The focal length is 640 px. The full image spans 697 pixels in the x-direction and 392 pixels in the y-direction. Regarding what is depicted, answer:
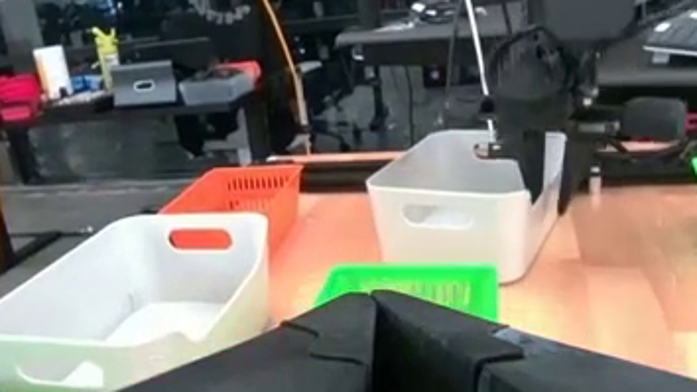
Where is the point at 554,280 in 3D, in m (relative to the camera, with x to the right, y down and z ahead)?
(0.170, 0.071, 0.537)

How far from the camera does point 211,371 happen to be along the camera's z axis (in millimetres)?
60

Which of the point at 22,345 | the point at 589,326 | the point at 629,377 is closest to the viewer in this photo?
the point at 629,377

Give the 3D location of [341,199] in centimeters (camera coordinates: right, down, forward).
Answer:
(-1.0, 0.5, 80.3)

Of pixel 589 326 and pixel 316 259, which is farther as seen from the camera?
pixel 316 259

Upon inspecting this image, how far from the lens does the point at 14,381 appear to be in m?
0.386

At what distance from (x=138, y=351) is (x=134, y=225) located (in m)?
0.217

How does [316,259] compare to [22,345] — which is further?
[316,259]

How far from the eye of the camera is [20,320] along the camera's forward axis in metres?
0.423

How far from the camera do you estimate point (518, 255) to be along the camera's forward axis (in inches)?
20.72

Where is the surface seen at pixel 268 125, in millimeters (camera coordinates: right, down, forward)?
(-346, -302, 2730)

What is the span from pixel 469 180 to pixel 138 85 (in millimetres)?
1792

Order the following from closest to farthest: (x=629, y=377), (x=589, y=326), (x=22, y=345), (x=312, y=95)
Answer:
(x=629, y=377), (x=22, y=345), (x=589, y=326), (x=312, y=95)

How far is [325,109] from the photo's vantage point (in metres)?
3.065

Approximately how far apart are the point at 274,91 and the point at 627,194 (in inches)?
89.63

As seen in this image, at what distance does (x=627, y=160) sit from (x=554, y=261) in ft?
0.768

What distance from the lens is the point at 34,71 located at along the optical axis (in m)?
2.582

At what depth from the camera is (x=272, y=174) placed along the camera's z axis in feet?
2.387

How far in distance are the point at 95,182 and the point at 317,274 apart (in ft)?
9.879

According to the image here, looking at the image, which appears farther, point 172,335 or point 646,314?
point 646,314

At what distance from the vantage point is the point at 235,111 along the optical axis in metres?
2.417

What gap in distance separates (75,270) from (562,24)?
40.1 centimetres

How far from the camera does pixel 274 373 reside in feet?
0.198
